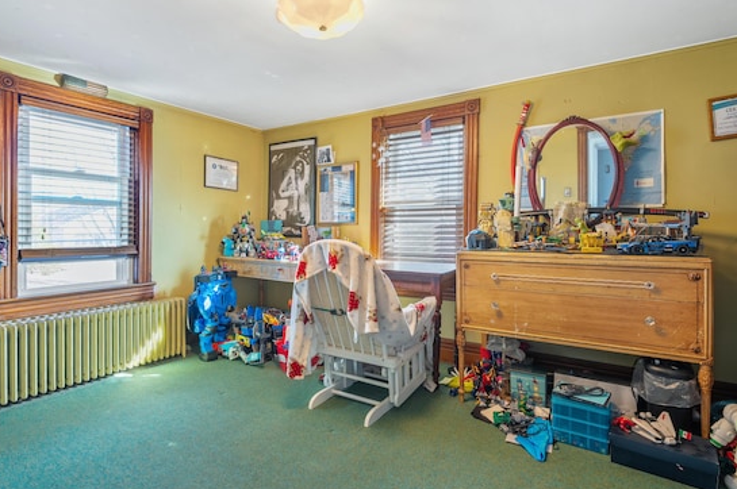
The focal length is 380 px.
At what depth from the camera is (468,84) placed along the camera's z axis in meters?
3.06

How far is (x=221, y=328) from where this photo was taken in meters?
3.53

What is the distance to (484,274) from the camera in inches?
95.1

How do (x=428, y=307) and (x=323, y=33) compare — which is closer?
(x=323, y=33)

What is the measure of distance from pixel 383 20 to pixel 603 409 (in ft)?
7.99

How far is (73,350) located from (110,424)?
0.85m

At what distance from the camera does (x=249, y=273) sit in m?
3.74

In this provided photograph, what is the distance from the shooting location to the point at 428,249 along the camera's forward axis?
138 inches

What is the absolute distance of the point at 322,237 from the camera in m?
3.86

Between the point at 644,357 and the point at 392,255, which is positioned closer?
the point at 644,357

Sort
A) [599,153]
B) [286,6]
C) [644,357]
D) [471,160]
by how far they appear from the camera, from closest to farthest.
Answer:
[286,6]
[644,357]
[599,153]
[471,160]

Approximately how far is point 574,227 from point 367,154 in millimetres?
2078

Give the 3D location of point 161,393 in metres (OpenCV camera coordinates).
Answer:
(-1.47, 1.06, 2.68)

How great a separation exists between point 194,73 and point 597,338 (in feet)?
10.7

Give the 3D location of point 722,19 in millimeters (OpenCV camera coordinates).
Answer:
(1980, -1258, 2098)

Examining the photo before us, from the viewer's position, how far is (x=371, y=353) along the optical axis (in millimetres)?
2340

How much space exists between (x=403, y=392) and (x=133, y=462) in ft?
4.95

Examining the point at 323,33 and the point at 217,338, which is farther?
the point at 217,338

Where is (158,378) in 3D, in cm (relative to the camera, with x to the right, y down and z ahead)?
(-164, 105, 295)

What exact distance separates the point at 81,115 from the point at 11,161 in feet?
2.03

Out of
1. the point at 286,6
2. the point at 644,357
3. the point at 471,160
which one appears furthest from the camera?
the point at 471,160

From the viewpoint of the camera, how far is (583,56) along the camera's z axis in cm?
255

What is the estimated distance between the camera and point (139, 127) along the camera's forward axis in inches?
132
